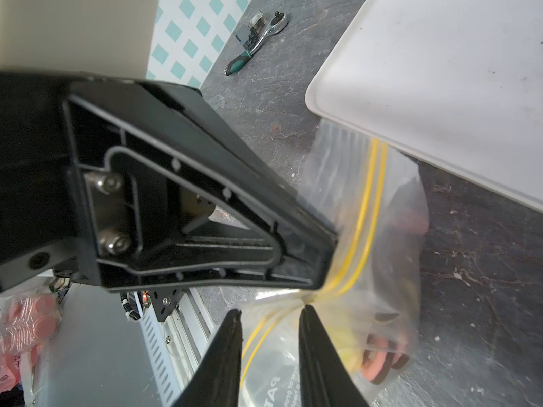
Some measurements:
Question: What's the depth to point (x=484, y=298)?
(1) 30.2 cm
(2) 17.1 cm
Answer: 2

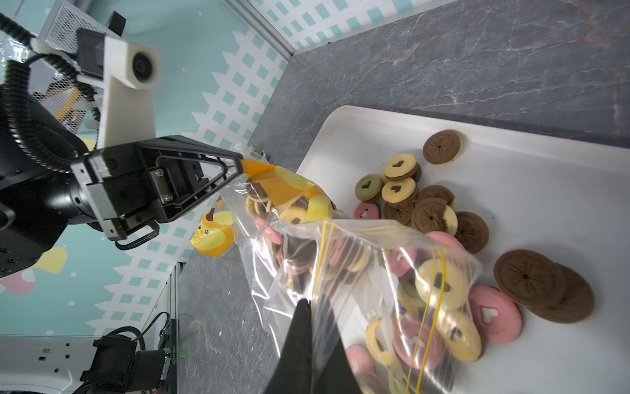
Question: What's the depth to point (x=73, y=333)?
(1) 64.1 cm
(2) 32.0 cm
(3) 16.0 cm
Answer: 1

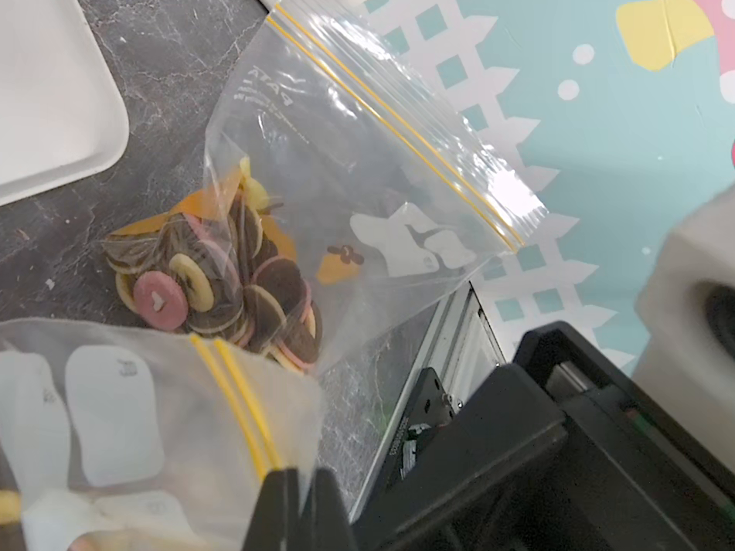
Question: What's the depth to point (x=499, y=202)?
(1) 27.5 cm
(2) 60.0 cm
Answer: 1

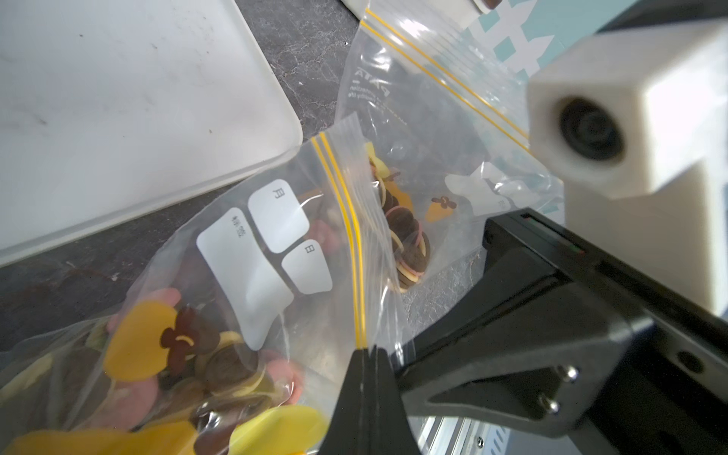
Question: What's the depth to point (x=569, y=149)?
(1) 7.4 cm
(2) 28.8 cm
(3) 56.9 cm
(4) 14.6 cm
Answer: 1

